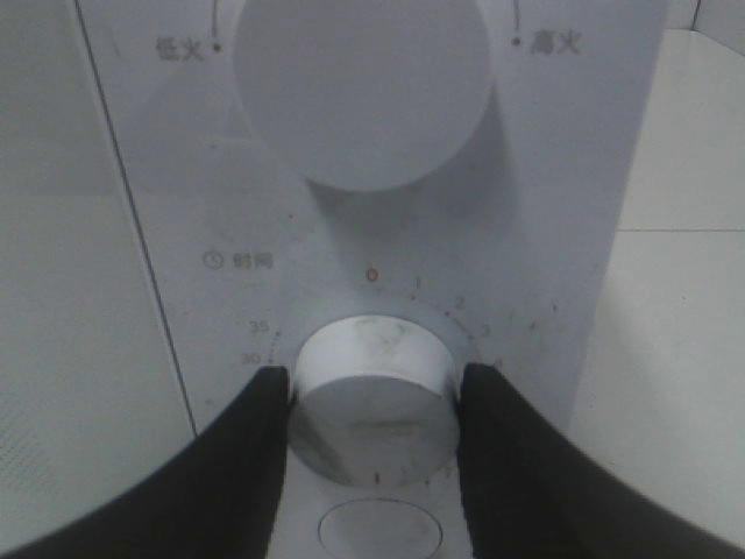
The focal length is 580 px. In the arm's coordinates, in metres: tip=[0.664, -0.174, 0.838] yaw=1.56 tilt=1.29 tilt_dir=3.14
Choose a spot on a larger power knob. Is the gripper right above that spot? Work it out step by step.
Larger power knob: at (363, 87)
Where the gripper would land: (373, 407)
Error right in the picture ≈ -0.001 m
Error up in the picture ≈ 0.005 m
Picture right, in the arm's axes = (cos(yaw), sin(yaw)) = (cos(1.56), sin(1.56)) = (0.011, 1.000)
Picture up, in the arm's axes = (-sin(yaw), cos(yaw)) = (-1.000, 0.011)
Move = error right × picture right + error up × picture up = -0.001 × (0.011, 1.000) + 0.005 × (-1.000, 0.011) = (-0.005, -0.001) m
New position = tip + move = (0.664, -0.174) + (-0.005, -0.001) = (0.659, -0.175) m
Distance to move = √((-0.005)² + (-0.001)²) = 0.005 m
Lined up (within 0.02 m)? 0.005 < 0.02, so yes
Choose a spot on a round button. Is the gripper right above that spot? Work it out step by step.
Round button: at (378, 535)
Where the gripper would land: (373, 407)
Error right in the picture ≈ 0.002 m
Error up in the picture ≈ 0.009 m (measured in the arm's xy plane; from this camera angle, the point appears below the landing spot)
Picture right, in the arm's axes = (cos(yaw), sin(yaw)) = (cos(1.56), sin(1.56)) = (0.011, 1.000)
Picture up, in the arm's axes = (-sin(yaw), cos(yaw)) = (-1.000, 0.011)
Move = error right × picture right + error up × picture up = 0.002 × (0.011, 1.000) + 0.009 × (-1.000, 0.011) = (-0.009, 0.002) m
New position = tip + move = (0.664, -0.174) + (-0.009, 0.002) = (0.655, -0.172) m
Distance to move = √((-0.009)² + 0.002²) = 0.009 m
Lined up (within 0.02 m)? 0.009 < 0.02, so yes
